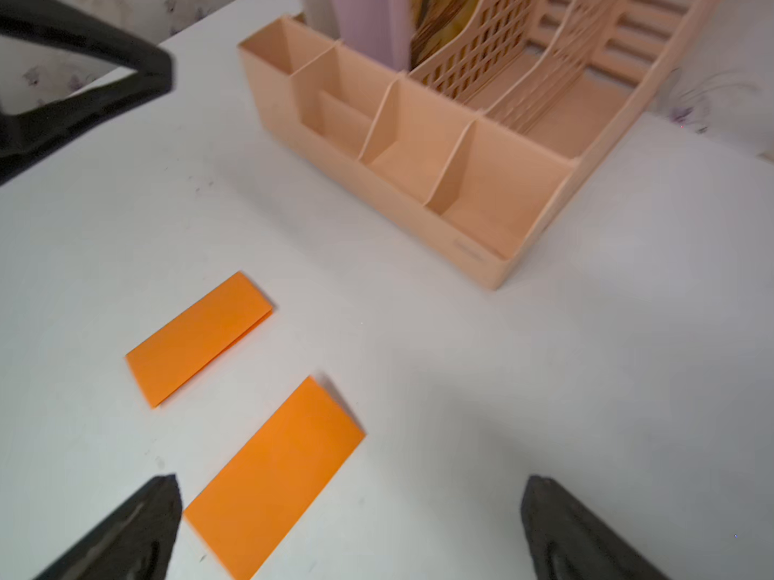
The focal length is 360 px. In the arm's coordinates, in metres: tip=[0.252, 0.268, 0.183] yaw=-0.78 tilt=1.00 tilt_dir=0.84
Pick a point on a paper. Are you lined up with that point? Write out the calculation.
Paper: at (267, 486)
Going straight down, the gripper lands at: (366, 511)
Error right in the picture ≈ -0.070 m
Error up in the picture ≈ 0.014 m
Picture right, in the arm's axes = (cos(yaw), sin(yaw)) = (cos(-0.78), sin(-0.78)) = (0.711, -0.703)
Picture up, in the arm's axes = (-sin(yaw), cos(yaw)) = (0.703, 0.711)
Move = error right · picture right + error up · picture up = -0.070 · (0.711, -0.703) + 0.014 · (0.703, 0.711) = (-0.040, 0.059) m
Goal = tip + move = (0.252, 0.268) + (-0.040, 0.059) = (0.212, 0.327) m
Length of the move = √((-0.040)² + 0.059²) = 0.071 m
Lined up (within 0.02 m)? 0.071 ≥ 0.02, so no
